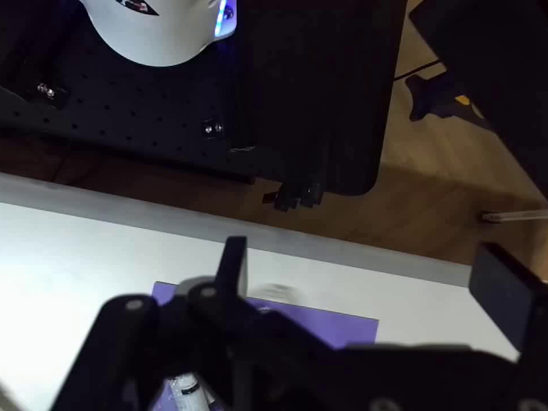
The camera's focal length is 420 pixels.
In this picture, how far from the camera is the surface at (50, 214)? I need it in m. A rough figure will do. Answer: about 0.52m
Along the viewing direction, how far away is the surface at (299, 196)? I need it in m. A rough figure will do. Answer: about 0.60m
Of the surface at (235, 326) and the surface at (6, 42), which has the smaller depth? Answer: the surface at (235, 326)
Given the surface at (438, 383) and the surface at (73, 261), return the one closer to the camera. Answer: the surface at (438, 383)
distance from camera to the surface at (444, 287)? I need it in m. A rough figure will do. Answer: about 0.66m
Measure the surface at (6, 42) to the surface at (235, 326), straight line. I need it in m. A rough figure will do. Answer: about 0.56m
